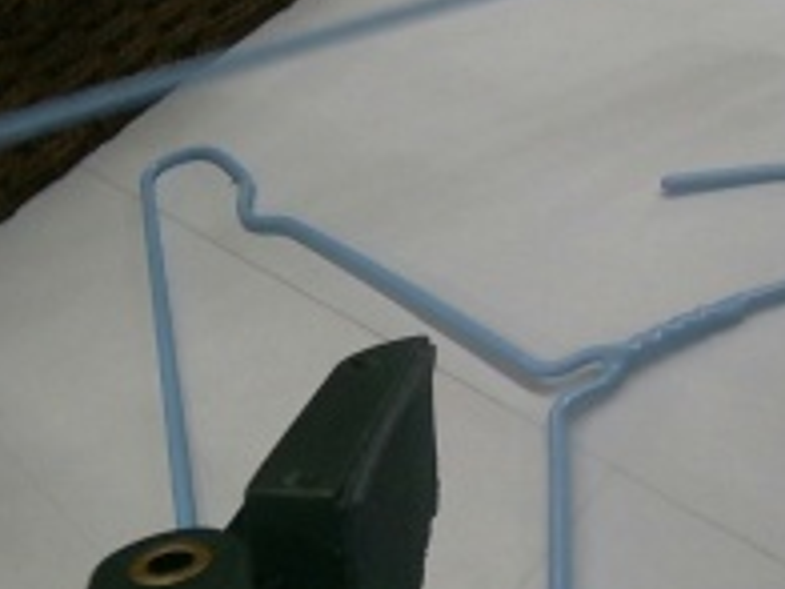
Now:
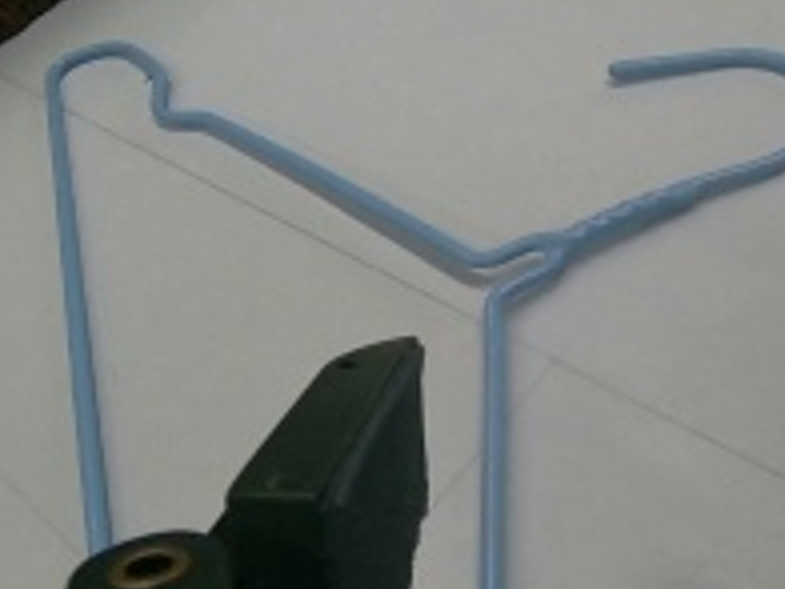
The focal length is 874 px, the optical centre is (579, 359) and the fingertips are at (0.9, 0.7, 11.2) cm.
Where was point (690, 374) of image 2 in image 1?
[740, 484]
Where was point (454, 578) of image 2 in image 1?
out of view
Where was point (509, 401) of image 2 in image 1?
[573, 507]
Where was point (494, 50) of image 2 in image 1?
[555, 162]
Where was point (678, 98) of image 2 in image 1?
[728, 211]
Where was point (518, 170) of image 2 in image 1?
[579, 281]
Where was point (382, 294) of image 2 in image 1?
[453, 399]
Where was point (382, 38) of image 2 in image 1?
[450, 148]
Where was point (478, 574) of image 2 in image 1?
out of view
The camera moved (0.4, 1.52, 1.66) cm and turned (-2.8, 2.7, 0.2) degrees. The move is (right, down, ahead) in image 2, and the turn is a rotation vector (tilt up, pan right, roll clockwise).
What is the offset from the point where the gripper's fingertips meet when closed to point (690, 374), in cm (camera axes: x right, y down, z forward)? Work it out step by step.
Match in image 1: (740, 484)
Lens distortion: small
Without the rotation = (740, 484) rotated by (2.8, -2.7, -0.2) degrees = (697, 439)
Parallax in y = 439 - 374 = 65 px
Pixels from centre = 439 - 359 = 80 px
Depth = (focal length * move down - pixels from centre * move ahead) / parallax = (874 * 1.52 - 80 * 1.66) / 65 = (1328.48 - 132.8) / 65 = 1195.68 / 65 = 18.4 cm
Right of the camera = (x - centre x) * depth / focal length = (690 - 579) * 18.4 / 874 = 2.3 cm
Down from the camera = (y - centre y) * depth / focal length = (374 - 359) * 18.4 / 874 = 0.3 cm
Offset = (right, down, depth) - fingertips = (2.3, 0.3, 18.4) - (0.9, 0.7, 11.2) = (1.4, -0.4, 7.2) cm
Would the fingertips close on that exact spot? no
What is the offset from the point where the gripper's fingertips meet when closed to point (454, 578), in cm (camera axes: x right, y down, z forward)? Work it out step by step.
Match in image 1: out of view, so can't triangulate
Depth ≈ 16.4 cm
Right of the camera = (x - centre x) * depth / focal length = (454 - 579) * 16.4 / 874 = -2.3 cm
Down from the camera = (y - centre y) * depth / focal length = (578 - 359) * 16.4 / 874 = 4.1 cm
Offset = (right, down, depth) - fingertips = (-2.3, 4.1, 16.4) - (0.9, 0.7, 11.2) = (-3.2, 3.4, 5.2) cm
Would the fingertips close on that exact spot? no
